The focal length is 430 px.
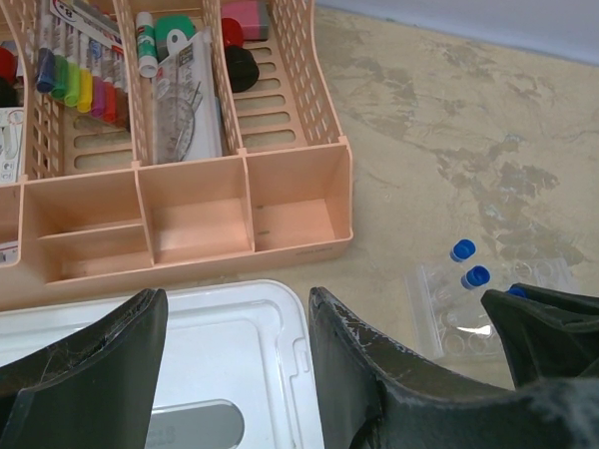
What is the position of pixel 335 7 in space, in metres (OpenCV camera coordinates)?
(0.045, -0.273, 0.545)

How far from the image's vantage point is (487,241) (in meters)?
0.42

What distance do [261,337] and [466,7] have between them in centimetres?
46.5

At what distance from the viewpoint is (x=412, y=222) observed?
1.377 feet

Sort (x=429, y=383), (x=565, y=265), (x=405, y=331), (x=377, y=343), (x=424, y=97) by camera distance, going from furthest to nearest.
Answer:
1. (x=424, y=97)
2. (x=565, y=265)
3. (x=405, y=331)
4. (x=377, y=343)
5. (x=429, y=383)

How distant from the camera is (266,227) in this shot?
392 millimetres

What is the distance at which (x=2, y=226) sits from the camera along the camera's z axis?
32.1 cm

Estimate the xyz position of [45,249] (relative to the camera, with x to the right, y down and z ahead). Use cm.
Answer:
(-19.1, 1.9, 30.5)

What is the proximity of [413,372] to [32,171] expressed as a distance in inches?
12.71

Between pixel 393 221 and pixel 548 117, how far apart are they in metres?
0.24

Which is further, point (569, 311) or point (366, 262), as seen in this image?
point (366, 262)

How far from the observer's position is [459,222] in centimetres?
42.7

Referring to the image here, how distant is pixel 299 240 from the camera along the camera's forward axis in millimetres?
391

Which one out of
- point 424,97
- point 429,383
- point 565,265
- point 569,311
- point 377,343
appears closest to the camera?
point 429,383

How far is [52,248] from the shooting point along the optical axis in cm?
31.0

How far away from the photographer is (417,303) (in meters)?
0.39

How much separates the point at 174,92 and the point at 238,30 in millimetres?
107

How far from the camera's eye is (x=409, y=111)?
0.48 metres

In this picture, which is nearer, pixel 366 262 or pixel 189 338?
pixel 189 338

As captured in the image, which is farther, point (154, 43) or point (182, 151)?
point (154, 43)

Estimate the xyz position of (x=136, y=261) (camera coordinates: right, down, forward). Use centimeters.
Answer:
(-13.7, 3.1, 34.7)

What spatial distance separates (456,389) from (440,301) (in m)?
0.34

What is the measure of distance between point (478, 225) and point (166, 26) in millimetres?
382
